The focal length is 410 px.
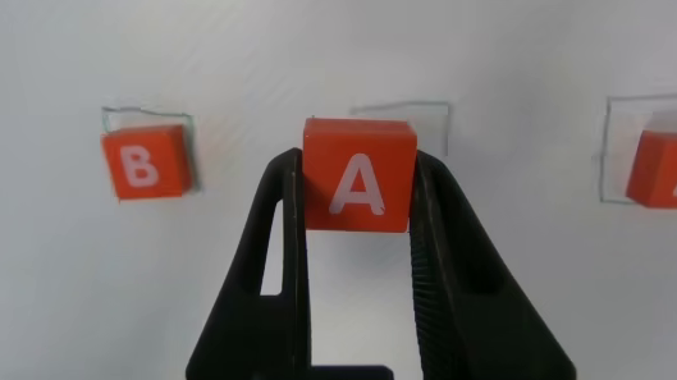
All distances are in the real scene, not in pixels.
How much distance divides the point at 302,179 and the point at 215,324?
0.047 m

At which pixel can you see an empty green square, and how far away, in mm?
[429,114], 176 mm

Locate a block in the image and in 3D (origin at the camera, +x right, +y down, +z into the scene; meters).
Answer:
[358,175], at (0.005, -0.004, 0.110)

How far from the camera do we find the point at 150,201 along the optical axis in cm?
18.9

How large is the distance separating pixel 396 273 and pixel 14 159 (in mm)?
186

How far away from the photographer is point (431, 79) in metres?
0.171

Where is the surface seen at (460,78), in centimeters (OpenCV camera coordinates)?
(5.0, -4.6, 17.1)

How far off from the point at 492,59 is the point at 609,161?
71 millimetres

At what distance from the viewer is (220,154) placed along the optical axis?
181 millimetres

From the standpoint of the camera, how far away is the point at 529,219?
7.63 inches

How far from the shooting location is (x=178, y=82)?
17.0 centimetres

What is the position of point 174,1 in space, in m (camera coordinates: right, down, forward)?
(-0.065, -0.075, 0.158)

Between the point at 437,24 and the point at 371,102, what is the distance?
0.039 metres

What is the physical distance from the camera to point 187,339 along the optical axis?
0.217 meters

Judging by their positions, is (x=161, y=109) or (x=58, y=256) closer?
(x=161, y=109)

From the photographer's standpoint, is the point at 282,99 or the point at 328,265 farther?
the point at 328,265

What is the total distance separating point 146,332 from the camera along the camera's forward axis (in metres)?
0.215

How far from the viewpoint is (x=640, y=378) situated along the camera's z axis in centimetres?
22.7

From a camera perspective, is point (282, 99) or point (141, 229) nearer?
point (282, 99)
